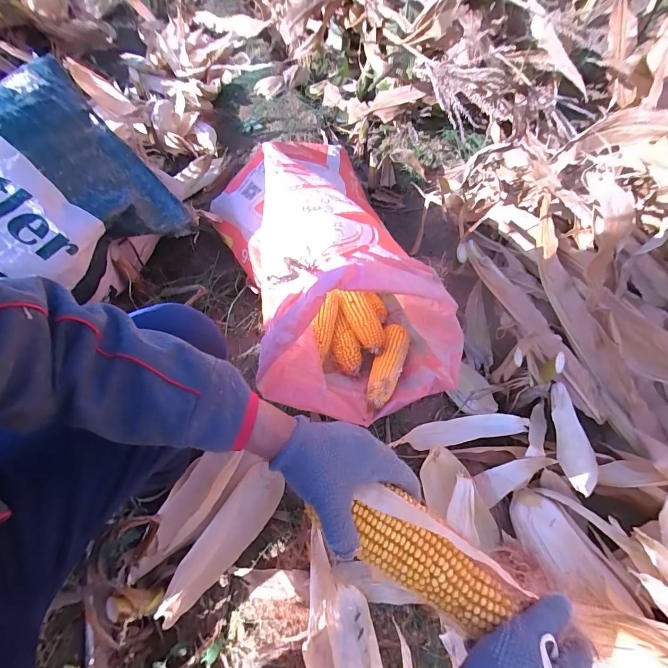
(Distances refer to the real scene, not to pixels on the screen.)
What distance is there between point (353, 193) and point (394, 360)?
1.604 feet

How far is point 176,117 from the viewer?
1331mm

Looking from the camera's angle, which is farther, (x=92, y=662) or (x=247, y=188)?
(x=247, y=188)

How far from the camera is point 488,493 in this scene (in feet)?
1.93

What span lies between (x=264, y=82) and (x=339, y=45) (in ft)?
1.38

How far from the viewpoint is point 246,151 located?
1.33 metres

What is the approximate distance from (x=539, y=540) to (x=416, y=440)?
0.22m

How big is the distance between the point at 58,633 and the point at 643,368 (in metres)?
0.94

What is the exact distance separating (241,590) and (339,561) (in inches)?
6.79

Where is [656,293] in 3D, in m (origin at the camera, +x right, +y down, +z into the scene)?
(0.641, -0.081, 0.690)

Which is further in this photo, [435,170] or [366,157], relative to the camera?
[366,157]

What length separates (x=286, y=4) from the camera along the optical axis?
1.97 metres

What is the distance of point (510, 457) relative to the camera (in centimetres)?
59.3

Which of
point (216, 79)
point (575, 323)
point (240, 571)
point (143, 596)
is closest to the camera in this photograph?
point (143, 596)

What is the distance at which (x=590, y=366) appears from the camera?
0.71 m

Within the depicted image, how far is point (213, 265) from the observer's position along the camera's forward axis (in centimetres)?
91.3

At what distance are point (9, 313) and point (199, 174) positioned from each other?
1.04 m

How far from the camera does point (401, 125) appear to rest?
123.6 centimetres

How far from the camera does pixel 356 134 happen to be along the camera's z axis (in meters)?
1.31

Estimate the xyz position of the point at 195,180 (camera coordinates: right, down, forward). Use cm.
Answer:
(-44.5, -49.3, 111.8)

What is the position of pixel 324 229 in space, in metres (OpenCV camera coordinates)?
(-0.015, -0.164, 0.543)

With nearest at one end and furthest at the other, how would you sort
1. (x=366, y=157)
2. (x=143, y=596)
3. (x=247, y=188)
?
(x=143, y=596)
(x=247, y=188)
(x=366, y=157)
